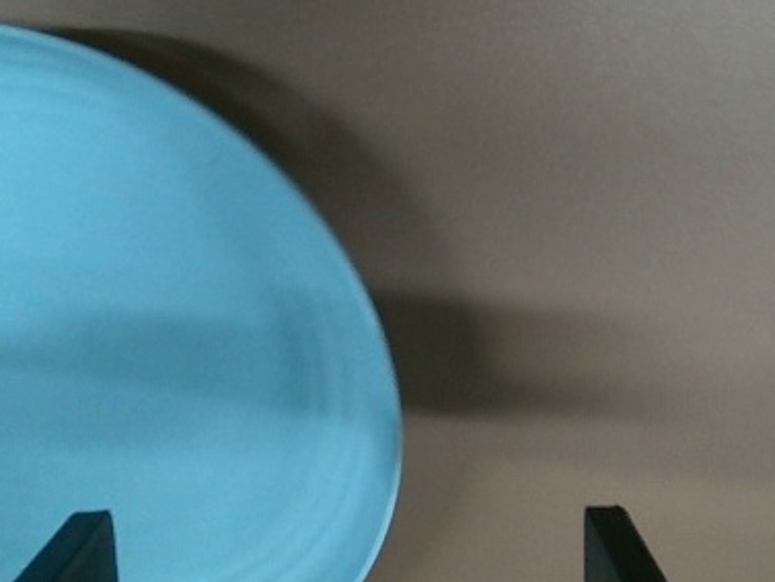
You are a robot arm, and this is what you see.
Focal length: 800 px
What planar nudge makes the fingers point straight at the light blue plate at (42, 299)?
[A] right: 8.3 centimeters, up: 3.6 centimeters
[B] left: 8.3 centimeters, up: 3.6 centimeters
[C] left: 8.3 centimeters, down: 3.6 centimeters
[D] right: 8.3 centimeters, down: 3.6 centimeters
[B]
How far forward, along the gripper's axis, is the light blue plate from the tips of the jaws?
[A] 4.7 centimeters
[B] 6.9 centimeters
[A]
